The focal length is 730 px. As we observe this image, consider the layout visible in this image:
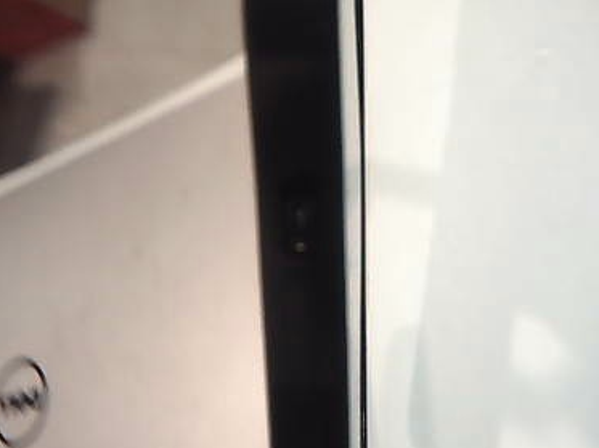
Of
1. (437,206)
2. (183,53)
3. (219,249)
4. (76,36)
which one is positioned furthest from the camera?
(76,36)

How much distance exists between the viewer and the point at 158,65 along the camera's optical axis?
5.078 ft

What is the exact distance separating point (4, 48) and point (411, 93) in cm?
165.4

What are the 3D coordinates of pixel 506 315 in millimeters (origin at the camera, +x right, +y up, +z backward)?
(69, -31, -239)

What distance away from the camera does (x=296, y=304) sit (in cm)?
7.8

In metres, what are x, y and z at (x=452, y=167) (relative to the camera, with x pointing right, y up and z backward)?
(0.056, 0.021, -0.264)

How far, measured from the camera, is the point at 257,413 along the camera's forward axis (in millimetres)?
273

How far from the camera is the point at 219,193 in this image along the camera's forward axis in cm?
30.9

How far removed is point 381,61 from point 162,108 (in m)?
0.111

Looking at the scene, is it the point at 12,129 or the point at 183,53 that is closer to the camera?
the point at 183,53

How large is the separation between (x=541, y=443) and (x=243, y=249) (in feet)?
0.441

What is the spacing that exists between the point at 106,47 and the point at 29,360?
55.60 inches

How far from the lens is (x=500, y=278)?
9.58 inches

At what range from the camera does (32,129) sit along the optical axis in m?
1.773

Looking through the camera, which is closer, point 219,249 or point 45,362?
point 219,249

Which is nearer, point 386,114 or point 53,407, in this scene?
point 386,114

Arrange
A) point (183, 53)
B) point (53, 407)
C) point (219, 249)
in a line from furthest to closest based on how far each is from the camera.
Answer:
point (183, 53) → point (53, 407) → point (219, 249)

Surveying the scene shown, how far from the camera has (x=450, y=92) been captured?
0.887 ft

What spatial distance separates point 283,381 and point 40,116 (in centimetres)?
180.2

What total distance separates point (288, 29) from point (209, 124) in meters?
0.255

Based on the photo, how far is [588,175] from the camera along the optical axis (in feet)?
0.758

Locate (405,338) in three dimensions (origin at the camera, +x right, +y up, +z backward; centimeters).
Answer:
(3.8, -4.1, -26.1)

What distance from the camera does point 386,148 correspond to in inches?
11.18
